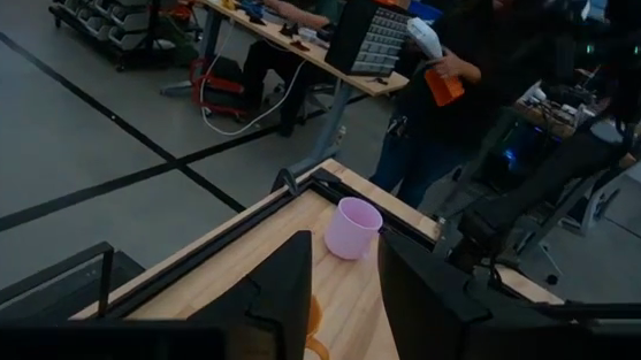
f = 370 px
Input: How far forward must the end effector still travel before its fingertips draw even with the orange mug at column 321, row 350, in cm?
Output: Around 24.1cm.
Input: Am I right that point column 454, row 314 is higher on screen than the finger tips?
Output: No.
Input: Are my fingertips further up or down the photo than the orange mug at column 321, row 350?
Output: Up.
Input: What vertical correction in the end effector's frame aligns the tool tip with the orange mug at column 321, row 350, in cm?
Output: Down by 26.5cm.
